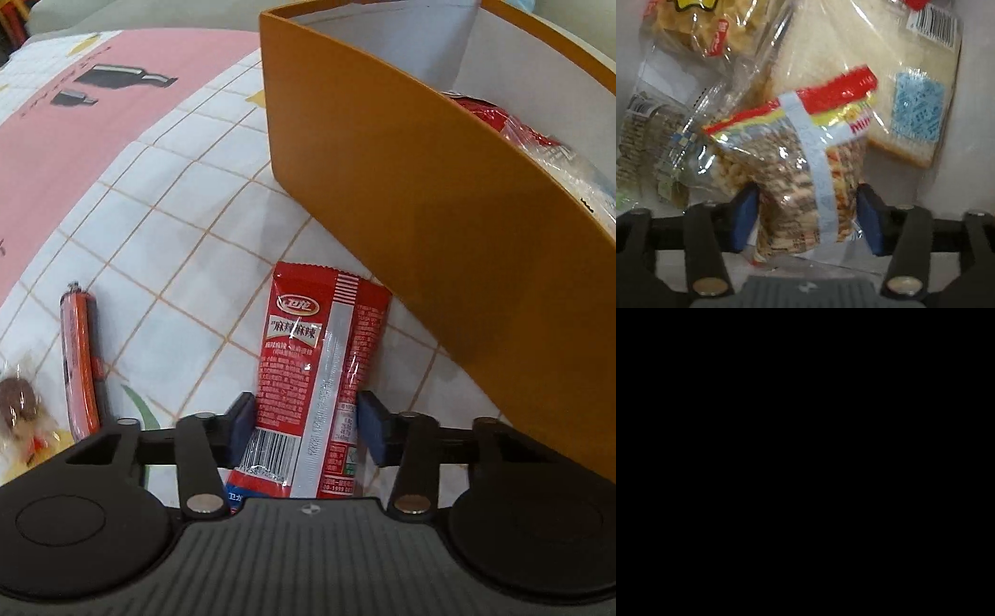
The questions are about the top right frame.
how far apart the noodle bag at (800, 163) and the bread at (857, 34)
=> About 8.1cm.
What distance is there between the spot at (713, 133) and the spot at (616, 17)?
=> About 9.2cm.
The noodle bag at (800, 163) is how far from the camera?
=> About 13.7cm.
